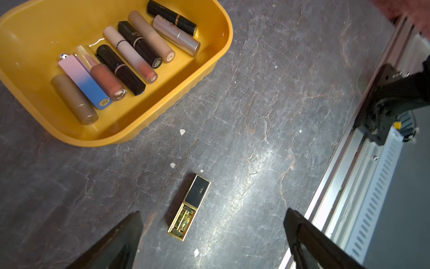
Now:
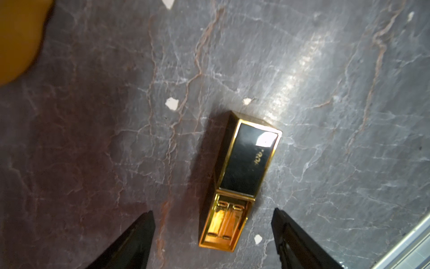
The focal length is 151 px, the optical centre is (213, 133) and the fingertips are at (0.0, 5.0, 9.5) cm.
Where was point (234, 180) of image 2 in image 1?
[190, 198]
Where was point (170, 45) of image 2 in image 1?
[178, 145]
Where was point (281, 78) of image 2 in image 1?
[215, 165]
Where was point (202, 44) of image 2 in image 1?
[189, 147]
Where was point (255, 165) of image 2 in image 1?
[199, 193]
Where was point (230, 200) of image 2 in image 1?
[187, 208]
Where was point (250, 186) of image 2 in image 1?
[196, 203]
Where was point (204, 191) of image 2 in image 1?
[174, 211]
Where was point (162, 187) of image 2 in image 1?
[154, 203]
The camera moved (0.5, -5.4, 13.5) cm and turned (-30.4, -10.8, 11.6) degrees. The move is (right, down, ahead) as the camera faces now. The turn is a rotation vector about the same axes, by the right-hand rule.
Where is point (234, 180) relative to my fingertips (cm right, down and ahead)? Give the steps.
Same point in image 1: (190, 198)
Lens distortion: small, but non-square pixels can throw off triangulation
Depth ≈ 7.9 cm
Right of the camera = (x − centre x) × depth / focal length = (234 − 213) × 7.9 / 151 = 1.1 cm
Down from the camera = (y − centre y) × depth / focal length = (180 − 133) × 7.9 / 151 = 2.5 cm
Offset = (right, down, depth) − fingertips = (1.1, 2.5, 7.9) − (0.0, 5.0, 9.5) = (1.1, -2.5, -1.6) cm
Between the fingers? no
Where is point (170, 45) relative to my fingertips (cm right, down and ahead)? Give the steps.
Same point in image 1: (178, 145)
Lens distortion: small
Without the rotation = (178, 145) rotated by (30.4, 10.8, -11.6) degrees = (200, 66)
Shift in x = 200 − 170 = 30 px
Pixels from centre = 200 − 213 = -13 px
Depth = (focal length × move right − pixels from centre × move ahead) / shift = (151 × 0.5 − (-13) × 13.5) / 30 = (75.5 − (-175.5)) / 30 = 251 / 30 = 8.4 cm
Right of the camera ≈ -2.4 cm
Down from the camera ≈ -4.6 cm
Offset = (right, down, depth) − fingertips = (-2.4, -4.6, 8.4) − (0.0, 5.0, 9.5) = (-2.4, -9.6, -1.1) cm
Between the fingers? no
